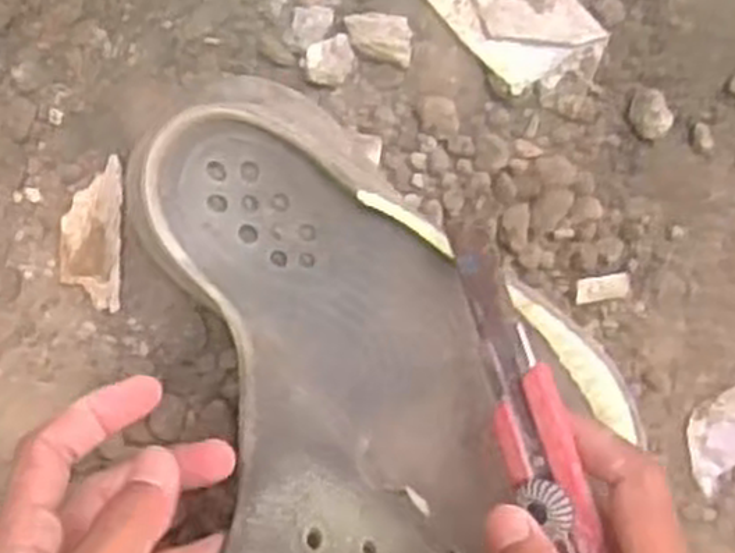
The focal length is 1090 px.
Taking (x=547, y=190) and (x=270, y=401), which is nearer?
(x=270, y=401)

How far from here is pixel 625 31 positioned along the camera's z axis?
49.2 cm

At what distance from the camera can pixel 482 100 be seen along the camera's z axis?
489 millimetres

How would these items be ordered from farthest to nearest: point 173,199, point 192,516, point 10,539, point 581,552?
point 192,516
point 173,199
point 581,552
point 10,539

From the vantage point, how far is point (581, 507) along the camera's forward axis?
15.57 inches

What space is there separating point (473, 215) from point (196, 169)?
0.128m

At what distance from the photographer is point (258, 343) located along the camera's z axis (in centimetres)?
43.2

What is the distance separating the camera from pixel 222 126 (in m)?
0.436

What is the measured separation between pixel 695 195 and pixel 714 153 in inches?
0.81

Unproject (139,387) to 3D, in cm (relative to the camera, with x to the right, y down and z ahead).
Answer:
(-8.6, 4.2, 40.6)

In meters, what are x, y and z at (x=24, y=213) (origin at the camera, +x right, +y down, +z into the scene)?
(-0.155, -0.028, 0.485)

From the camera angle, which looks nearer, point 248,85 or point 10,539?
point 10,539

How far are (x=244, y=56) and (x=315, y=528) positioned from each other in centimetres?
20.9

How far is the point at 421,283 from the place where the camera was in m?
0.453

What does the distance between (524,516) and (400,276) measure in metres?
0.111

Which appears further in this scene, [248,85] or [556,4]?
[556,4]

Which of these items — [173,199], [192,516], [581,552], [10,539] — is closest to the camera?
[10,539]

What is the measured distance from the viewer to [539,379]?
0.397 m

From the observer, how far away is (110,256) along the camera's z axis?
47.7 cm

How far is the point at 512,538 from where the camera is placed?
0.388 metres

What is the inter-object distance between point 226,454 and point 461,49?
8.00 inches

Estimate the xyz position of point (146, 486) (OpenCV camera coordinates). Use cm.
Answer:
(-7.2, 6.9, 35.1)
